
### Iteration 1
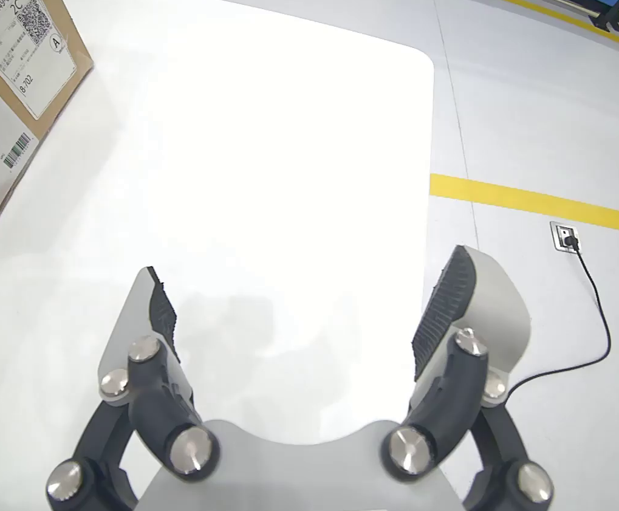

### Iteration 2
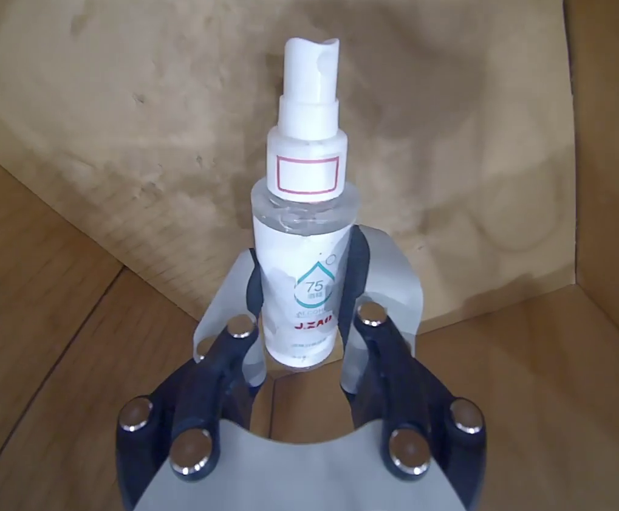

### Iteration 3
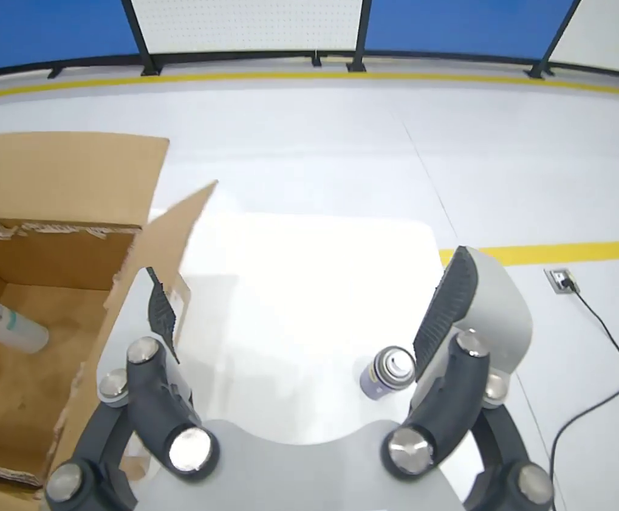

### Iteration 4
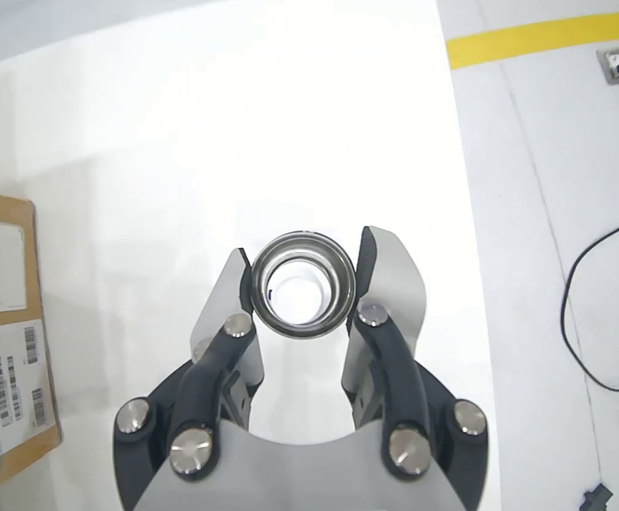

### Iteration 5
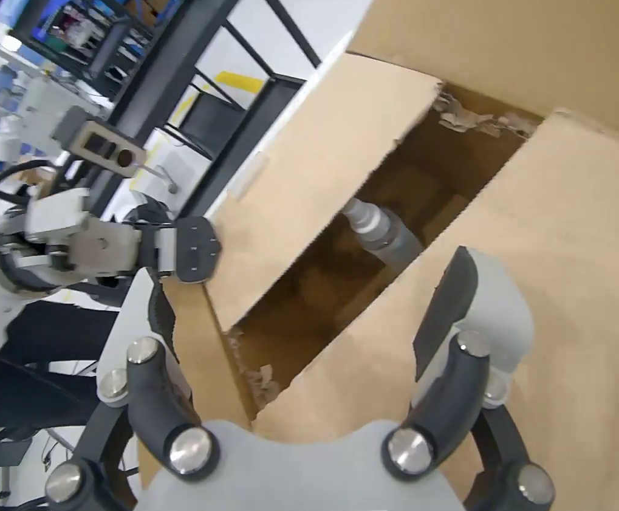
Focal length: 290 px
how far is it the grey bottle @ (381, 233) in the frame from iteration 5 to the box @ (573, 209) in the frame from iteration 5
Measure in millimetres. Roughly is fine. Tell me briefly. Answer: Best guess: 120 mm.
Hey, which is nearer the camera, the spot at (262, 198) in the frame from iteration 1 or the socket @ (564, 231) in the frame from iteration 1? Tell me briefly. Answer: the spot at (262, 198) in the frame from iteration 1
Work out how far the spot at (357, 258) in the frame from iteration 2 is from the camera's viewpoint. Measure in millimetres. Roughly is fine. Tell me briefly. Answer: Maybe 105 mm.
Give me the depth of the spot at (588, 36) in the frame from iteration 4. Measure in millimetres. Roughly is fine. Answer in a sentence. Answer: The camera is 783 mm from the spot at (588, 36) in the frame from iteration 4.
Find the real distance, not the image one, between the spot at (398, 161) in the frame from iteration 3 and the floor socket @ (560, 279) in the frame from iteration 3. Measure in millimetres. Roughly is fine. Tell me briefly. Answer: Straight line: 897 mm.
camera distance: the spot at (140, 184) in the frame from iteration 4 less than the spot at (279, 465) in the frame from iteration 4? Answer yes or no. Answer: No.
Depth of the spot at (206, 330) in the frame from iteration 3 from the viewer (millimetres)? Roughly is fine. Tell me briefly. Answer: Maybe 416 mm.
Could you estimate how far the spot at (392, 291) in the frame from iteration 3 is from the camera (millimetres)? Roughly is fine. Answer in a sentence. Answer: That's 447 mm.
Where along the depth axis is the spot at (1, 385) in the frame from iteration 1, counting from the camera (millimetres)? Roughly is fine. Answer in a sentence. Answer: The depth is 201 mm.
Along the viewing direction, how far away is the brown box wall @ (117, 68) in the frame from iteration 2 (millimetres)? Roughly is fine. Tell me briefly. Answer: Approximately 102 mm.
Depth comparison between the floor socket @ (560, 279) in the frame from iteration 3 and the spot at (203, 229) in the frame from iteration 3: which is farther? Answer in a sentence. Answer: The more distant is the floor socket @ (560, 279) in the frame from iteration 3.
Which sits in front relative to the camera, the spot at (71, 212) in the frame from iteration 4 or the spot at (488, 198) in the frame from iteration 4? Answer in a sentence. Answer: Pretty sure it's the spot at (71, 212) in the frame from iteration 4.
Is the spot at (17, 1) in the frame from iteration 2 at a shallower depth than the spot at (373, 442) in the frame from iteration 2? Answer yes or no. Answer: No.
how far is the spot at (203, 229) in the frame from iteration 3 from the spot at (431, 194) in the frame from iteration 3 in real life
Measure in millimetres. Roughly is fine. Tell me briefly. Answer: Somewhere around 1212 mm.
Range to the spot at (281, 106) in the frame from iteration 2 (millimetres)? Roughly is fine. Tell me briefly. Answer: About 81 mm.
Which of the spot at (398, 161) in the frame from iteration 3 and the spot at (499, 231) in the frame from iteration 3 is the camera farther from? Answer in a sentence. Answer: That would be the spot at (398, 161) in the frame from iteration 3.
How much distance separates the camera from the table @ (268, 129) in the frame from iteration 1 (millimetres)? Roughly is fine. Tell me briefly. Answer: About 292 mm from the camera.
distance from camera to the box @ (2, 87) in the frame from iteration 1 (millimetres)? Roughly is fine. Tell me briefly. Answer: About 215 mm from the camera.
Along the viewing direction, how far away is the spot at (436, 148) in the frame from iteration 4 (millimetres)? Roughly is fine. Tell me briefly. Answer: Somewhere near 233 mm.
